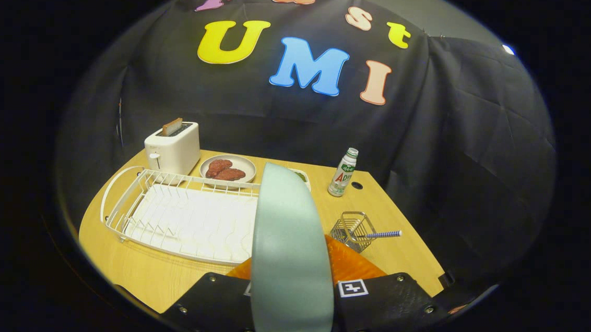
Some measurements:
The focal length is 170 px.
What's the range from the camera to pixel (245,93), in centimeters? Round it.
Approx. 69 cm

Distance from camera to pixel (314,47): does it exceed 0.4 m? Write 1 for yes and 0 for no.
1

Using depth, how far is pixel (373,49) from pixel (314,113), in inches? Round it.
Approx. 23 in

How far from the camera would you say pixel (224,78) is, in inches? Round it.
Approx. 25 in

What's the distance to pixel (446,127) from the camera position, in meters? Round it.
Approx. 0.62 m

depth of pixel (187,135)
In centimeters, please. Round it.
Approx. 46 cm

